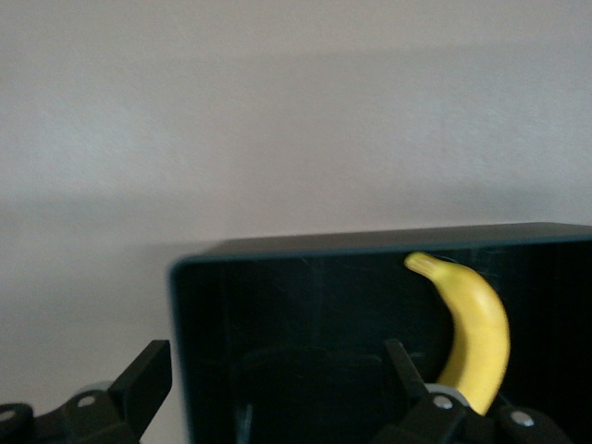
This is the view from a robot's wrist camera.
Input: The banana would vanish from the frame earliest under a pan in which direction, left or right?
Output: left
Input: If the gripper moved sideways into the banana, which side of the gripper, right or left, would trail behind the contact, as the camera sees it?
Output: left
